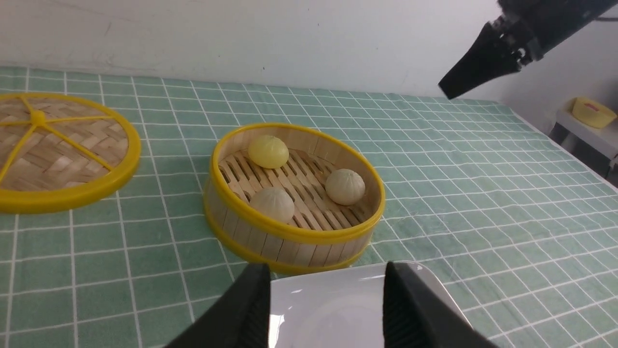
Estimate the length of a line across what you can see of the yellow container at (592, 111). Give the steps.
Real span ≈ 7.3 cm
Opposite edges: (587, 125), (598, 103)
Apparent span = √((598 - 587)² + (125 - 103)²) = 25 px
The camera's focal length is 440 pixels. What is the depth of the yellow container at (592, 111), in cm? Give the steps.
Distance from the camera = focal length × real span / apparent span = 440 × 7.3 / 25 = 128.5 cm
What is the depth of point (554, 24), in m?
0.39
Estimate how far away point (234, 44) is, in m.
0.77
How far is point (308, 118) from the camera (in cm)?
79.5
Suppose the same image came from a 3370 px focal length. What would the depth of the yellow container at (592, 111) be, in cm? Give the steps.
Distance from the camera = focal length × real span / apparent span = 3370 × 7.3 / 25 = 984.0 cm
